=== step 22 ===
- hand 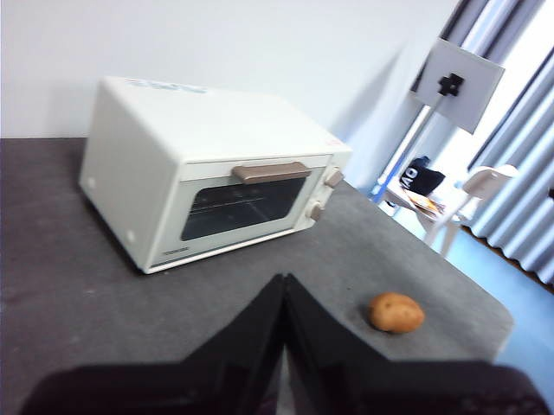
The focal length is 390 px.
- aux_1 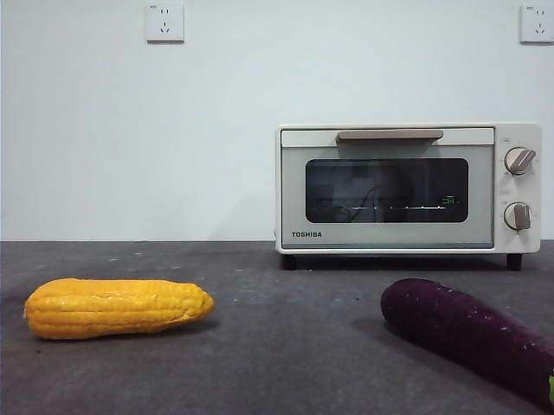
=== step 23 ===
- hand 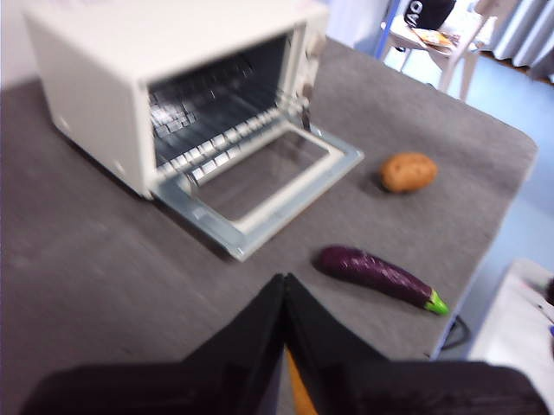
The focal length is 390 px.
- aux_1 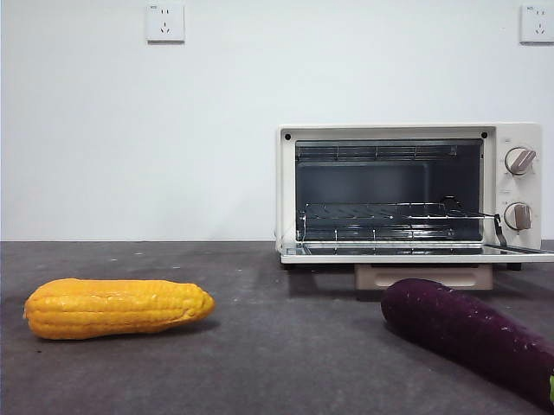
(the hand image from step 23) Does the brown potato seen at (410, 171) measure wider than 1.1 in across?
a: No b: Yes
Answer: b
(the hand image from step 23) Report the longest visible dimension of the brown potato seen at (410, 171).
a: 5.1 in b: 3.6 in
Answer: b
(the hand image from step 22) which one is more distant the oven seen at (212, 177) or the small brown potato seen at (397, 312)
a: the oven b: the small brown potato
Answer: b
